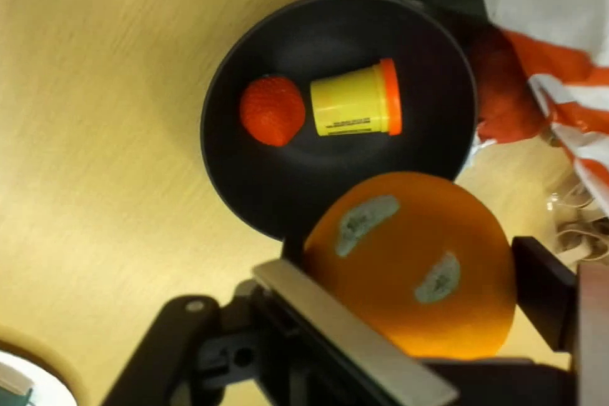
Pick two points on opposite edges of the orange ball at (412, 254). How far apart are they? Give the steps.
Real span: about 6.8 cm
Endpoints: (338, 198), (509, 327)
Span in pixels = sqrt((509 - 338)^2 + (327 - 198)^2) = 214 px
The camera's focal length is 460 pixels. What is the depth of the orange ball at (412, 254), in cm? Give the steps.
Depth = focal length * real span / span in pixels = 460 * 6.8 / 214 = 14.6 cm
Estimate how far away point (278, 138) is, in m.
0.305
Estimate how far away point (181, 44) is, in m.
0.300
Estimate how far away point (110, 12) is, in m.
0.283
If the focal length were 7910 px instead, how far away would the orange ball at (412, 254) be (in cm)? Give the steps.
Depth = focal length * real span / span in pixels = 7910 * 6.8 / 214 = 251.3 cm
